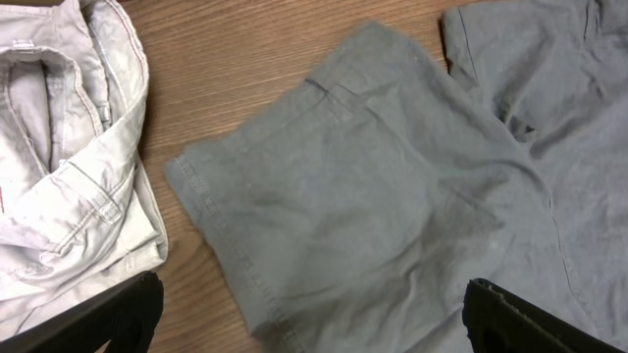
> What is the projected distance from the fingertips to the cream garment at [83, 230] along the approach direction (cm)?
11.1
> How far left or right should I steer the arm to line up with the cream garment (cm)?
16.1 left
